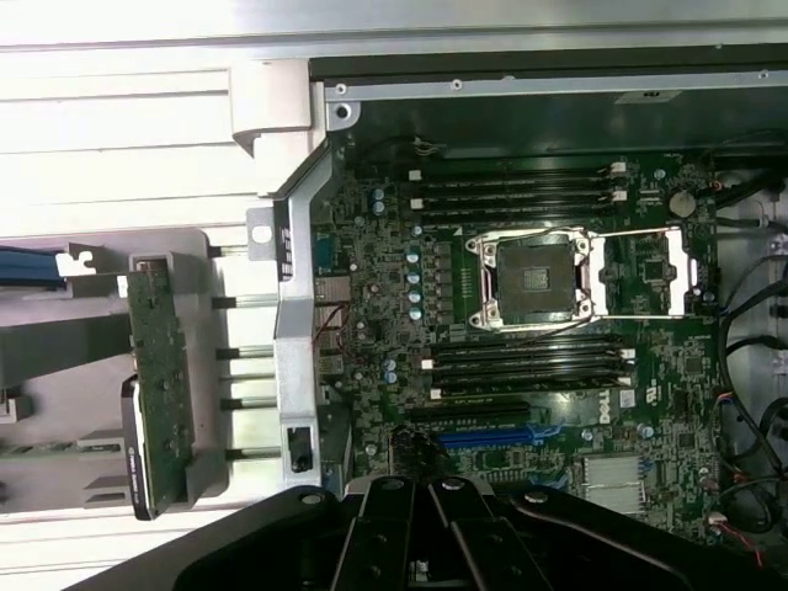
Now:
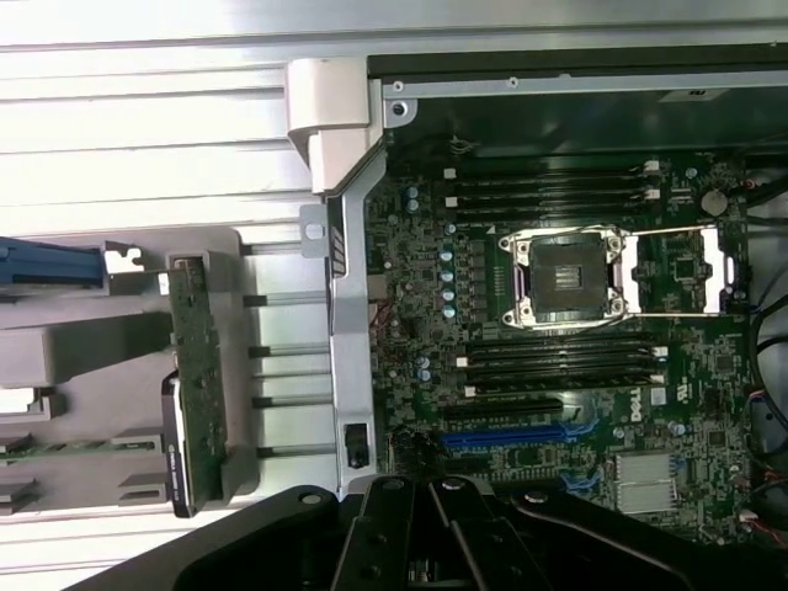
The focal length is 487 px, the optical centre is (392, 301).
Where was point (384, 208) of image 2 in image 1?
[351, 210]
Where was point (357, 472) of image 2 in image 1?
[299, 475]
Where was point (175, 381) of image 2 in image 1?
[135, 383]
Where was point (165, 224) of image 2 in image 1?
[133, 226]
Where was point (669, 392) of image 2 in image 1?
[638, 394]
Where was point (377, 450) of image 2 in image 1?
[323, 453]
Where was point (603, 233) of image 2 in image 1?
[571, 234]
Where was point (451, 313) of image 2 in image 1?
[417, 315]
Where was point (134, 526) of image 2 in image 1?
[103, 528]
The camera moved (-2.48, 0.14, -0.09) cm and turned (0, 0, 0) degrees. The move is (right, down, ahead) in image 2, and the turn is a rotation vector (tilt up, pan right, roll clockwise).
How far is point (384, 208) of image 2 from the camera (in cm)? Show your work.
Same point in image 1: (351, 210)
Lens distortion: small
With the camera's turn undone = (351, 210) rotated by (0, 0, 0) degrees = (351, 210)
Shift in x = 351 - 384 = -33 px
Pixels from centre = 351 - 392 = -41 px
Depth = (focal length · move right - pixels from centre · move ahead) / shift = (487 · (-2.48) - (-41) · (-0.09)) / (-33) = (-1207.76 - 3.69) / (-33) = -1211.45 / (-33) = 36.7 cm
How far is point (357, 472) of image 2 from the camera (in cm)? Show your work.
Same point in image 1: (299, 475)
Lens distortion: small
With the camera's turn undone = (299, 475) rotated by (0, 0, 0) degrees = (299, 475)
Shift in x = 299 - 357 = -58 px
Pixels from centre = 299 - 392 = -93 px
Depth = (focal length · move right - pixels from centre · move ahead) / shift = (487 · (-2.48) - (-93) · (-0.09)) / (-58) = (-1207.76 - 8.37) / (-58) = -1216.13 / (-58) = 21.0 cm
